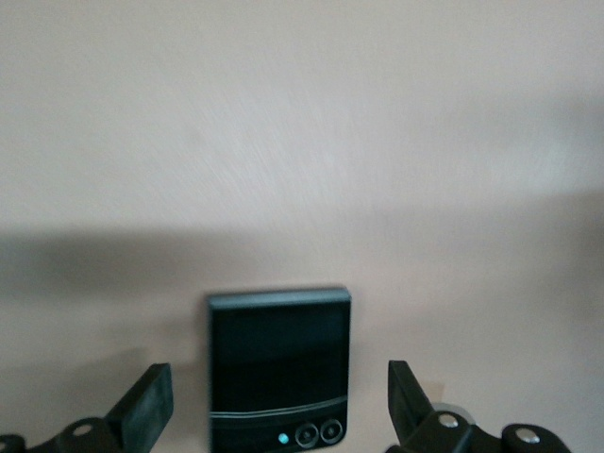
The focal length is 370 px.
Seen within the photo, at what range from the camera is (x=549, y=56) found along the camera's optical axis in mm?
237

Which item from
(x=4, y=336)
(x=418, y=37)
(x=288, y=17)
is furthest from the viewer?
(x=418, y=37)

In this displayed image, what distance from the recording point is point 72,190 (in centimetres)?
16.2

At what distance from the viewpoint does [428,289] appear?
220 mm

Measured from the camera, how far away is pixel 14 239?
157mm

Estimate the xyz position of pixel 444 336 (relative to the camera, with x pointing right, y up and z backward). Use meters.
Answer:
(0.087, -0.066, -0.226)

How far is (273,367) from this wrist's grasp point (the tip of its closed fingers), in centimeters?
2.2

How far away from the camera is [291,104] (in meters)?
0.188

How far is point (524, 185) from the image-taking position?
0.237 m

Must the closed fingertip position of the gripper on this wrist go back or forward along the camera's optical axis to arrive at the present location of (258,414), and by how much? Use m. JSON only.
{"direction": "forward", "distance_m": 0.019}

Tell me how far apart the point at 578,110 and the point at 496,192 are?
8.8 cm

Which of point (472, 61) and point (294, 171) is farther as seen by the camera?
point (472, 61)

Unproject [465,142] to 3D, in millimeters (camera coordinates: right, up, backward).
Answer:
(98, 54, -221)

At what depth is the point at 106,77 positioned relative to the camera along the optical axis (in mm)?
163

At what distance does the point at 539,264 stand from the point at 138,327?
250mm

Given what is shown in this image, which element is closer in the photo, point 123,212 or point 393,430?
point 123,212

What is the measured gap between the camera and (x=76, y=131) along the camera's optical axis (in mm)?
161

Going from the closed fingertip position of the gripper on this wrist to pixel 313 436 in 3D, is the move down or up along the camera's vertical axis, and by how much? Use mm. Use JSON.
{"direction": "down", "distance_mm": 47}

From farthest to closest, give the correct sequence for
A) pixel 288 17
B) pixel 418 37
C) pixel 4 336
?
pixel 418 37
pixel 288 17
pixel 4 336

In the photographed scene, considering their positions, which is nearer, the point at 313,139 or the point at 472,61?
the point at 313,139

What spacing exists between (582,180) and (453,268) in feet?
0.396

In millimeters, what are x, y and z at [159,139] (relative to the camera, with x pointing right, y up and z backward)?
(-68, 43, -171)

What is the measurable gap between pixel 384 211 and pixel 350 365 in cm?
9.0

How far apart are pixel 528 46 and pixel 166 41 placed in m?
0.218

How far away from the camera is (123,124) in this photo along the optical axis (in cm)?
16.6

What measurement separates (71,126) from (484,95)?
0.742 ft

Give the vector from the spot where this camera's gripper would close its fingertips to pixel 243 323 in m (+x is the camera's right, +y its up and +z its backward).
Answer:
(-0.020, 0.017, -0.014)
